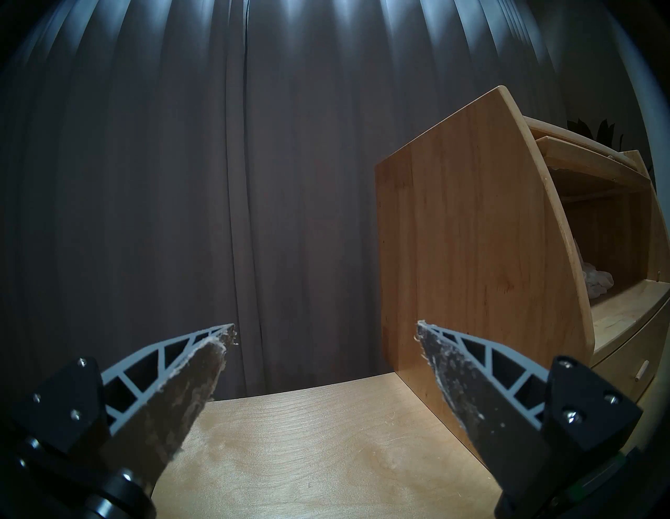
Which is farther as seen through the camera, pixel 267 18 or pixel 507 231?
pixel 267 18

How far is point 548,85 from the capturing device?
3.962ft

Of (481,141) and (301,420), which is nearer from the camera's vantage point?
(481,141)

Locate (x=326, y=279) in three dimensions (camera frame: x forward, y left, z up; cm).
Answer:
(100.1, 1.6, -8.4)

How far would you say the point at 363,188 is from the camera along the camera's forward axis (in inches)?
40.51

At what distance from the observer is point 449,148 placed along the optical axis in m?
0.28

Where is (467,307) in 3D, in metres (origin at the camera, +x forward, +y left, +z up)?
(0.269, -0.150, -0.054)

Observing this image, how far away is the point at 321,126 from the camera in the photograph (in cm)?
97.7

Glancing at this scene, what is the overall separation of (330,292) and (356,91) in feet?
2.76

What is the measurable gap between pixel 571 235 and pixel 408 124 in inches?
42.12

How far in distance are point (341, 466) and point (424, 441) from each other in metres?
0.11

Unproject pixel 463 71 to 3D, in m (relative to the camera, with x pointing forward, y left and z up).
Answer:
(1.078, -0.640, 0.906)

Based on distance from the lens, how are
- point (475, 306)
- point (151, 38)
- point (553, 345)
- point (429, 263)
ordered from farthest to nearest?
point (151, 38) → point (429, 263) → point (475, 306) → point (553, 345)

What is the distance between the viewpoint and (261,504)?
211mm

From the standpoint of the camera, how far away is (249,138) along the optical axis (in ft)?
2.97

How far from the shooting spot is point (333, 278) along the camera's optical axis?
39.61 inches

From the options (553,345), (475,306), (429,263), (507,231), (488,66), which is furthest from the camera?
(488,66)

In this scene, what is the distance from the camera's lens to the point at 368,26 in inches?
39.43

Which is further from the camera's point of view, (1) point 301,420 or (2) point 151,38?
(2) point 151,38

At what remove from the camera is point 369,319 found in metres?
1.04

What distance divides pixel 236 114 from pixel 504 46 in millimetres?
1512

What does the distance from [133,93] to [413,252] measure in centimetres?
113.8

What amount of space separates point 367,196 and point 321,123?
13.42 inches
